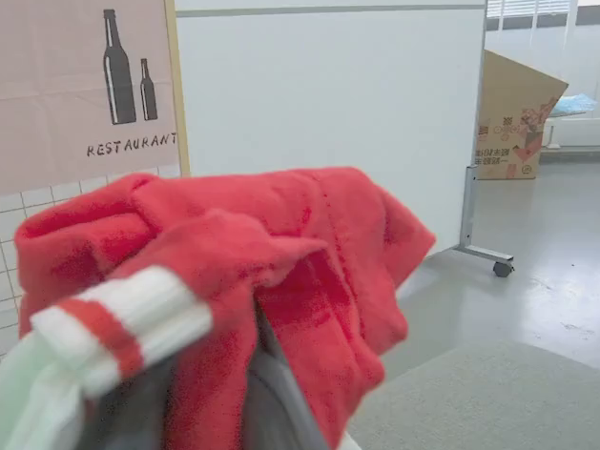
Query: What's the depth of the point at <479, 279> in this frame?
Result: The camera is 1.857 metres from the point at <479, 279>.
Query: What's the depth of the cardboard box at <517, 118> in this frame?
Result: The camera is 2.557 metres from the cardboard box at <517, 118>.
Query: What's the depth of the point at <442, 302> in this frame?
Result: The camera is 1.696 metres from the point at <442, 302>.
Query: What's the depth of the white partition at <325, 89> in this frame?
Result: The camera is 1.221 metres from the white partition at <325, 89>.
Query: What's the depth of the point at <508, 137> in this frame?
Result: The camera is 2.567 metres from the point at <508, 137>.
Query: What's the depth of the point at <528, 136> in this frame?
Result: The camera is 2.572 metres from the point at <528, 136>.
